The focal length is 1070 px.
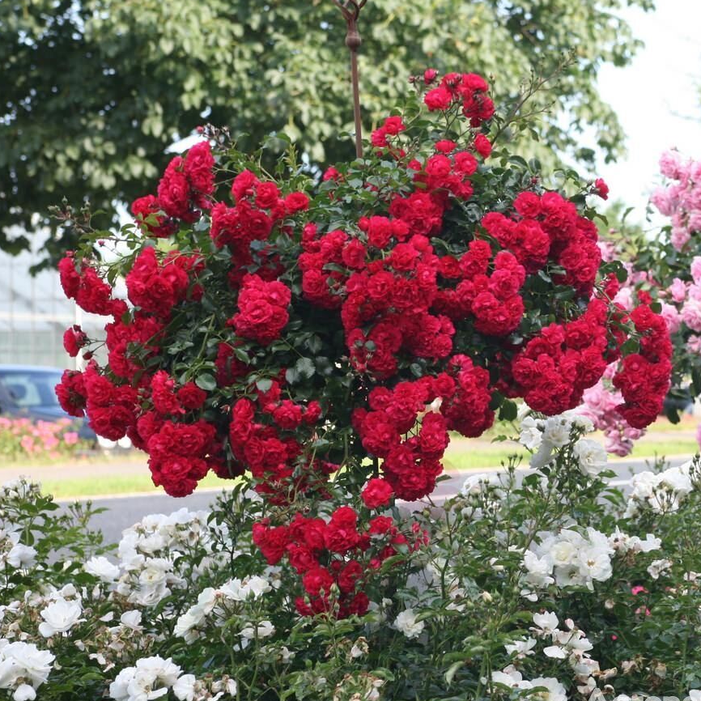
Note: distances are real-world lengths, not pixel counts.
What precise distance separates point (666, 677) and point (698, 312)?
83.0 inches

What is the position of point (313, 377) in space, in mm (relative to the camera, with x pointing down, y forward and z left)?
(76, 2999, 103)

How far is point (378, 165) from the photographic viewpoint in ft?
10.3

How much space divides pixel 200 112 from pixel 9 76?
2020mm

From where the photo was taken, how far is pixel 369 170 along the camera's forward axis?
312 cm

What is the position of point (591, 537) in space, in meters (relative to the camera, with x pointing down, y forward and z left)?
(0.51, 2.89, -0.65)

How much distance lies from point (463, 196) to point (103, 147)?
7.39 m

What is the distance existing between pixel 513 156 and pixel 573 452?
2.98ft

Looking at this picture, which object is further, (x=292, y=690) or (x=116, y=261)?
(x=116, y=261)

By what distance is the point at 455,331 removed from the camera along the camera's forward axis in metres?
2.96

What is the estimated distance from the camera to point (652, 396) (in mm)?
3211

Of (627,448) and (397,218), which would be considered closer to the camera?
(397,218)

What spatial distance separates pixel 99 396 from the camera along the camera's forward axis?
304cm

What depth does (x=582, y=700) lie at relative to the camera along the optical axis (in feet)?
8.64

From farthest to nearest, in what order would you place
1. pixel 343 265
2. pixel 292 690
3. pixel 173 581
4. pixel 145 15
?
pixel 145 15 → pixel 173 581 → pixel 343 265 → pixel 292 690

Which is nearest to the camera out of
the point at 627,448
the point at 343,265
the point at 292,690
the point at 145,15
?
the point at 292,690

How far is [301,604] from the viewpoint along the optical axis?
277cm

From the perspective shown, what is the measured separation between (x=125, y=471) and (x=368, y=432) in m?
9.56

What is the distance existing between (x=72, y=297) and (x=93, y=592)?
0.99 metres

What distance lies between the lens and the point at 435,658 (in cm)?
265

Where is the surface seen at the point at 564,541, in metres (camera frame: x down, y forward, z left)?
(0.52, 2.90, -0.58)

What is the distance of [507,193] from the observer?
10.5 feet

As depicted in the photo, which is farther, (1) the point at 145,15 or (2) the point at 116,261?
(1) the point at 145,15
